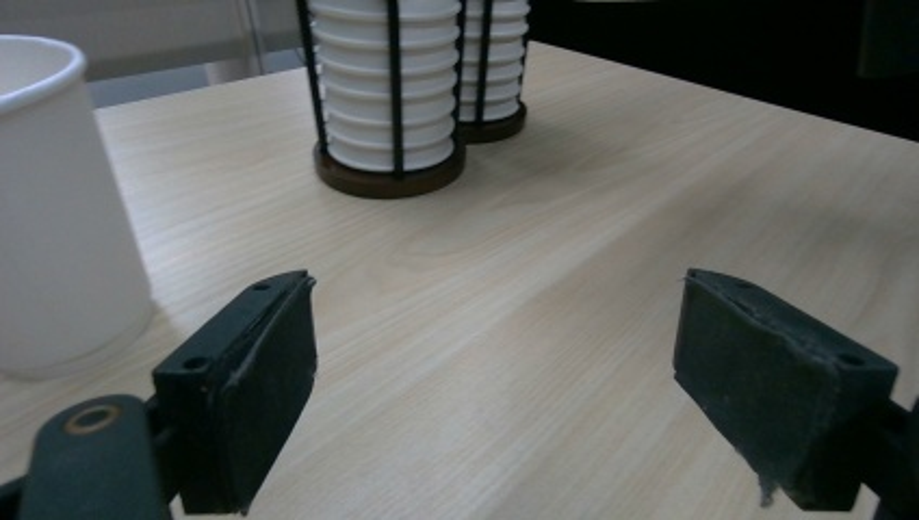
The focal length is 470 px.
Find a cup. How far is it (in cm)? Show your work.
Position in the image: (74, 287)
Opposite edges: (75, 50), (75, 369)
Size in pixels = 369 - 50 = 319 px
True size ≈ 11.9 cm
Distance = focal length · true size / size in pixels = 470 · 11.9 / 319 = 17.5 cm
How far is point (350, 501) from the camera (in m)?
0.152
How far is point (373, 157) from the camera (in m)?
0.290
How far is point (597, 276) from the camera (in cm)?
24.8
